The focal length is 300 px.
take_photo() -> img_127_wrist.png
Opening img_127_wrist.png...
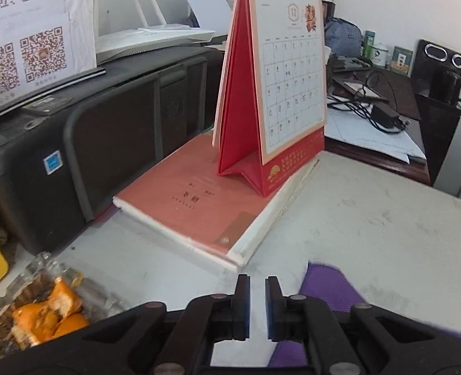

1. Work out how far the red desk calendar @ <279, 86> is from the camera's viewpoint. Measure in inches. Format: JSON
{"answer_in": 12.2}
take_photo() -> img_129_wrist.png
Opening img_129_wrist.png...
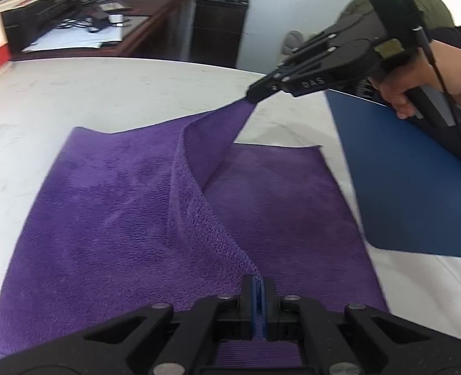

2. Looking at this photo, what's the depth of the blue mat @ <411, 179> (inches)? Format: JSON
{"answer_in": 15.3}
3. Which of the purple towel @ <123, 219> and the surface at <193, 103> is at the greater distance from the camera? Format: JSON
{"answer": "surface at <193, 103>"}
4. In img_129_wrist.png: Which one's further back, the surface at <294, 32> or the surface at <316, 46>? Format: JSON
{"answer": "surface at <294, 32>"}
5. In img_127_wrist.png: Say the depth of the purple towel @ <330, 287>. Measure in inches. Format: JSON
{"answer_in": 11.0}
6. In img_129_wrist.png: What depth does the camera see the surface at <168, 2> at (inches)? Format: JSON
{"answer_in": 40.2}
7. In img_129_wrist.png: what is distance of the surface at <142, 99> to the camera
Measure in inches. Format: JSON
{"answer_in": 17.1}
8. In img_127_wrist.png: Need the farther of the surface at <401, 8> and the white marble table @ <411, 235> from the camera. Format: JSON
{"answer": "surface at <401, 8>"}
